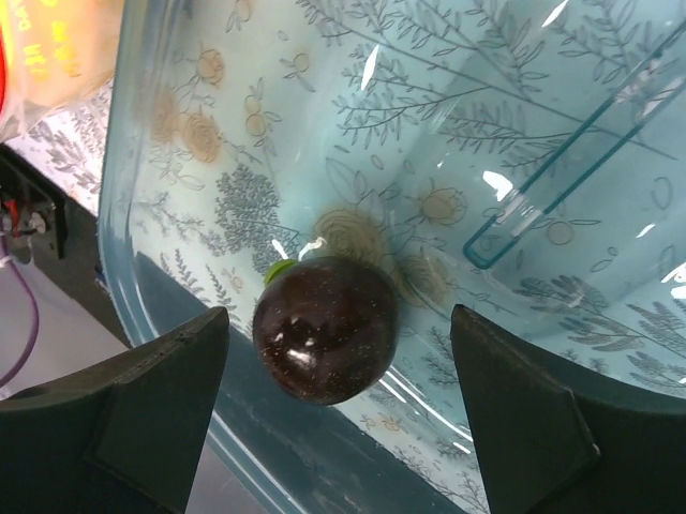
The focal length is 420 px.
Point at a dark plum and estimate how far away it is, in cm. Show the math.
Location: (325, 321)
Edges: (325, 257), (325, 404)
Size in pixels = 404 − 257 = 147 px
Real size ≈ 6.2 cm
Distance from the camera = focal length × real size ÷ size in pixels = 420 × 6.2 ÷ 147 = 17.7 cm
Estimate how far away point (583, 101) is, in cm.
14.0
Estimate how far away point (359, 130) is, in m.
0.186
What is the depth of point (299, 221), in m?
0.224
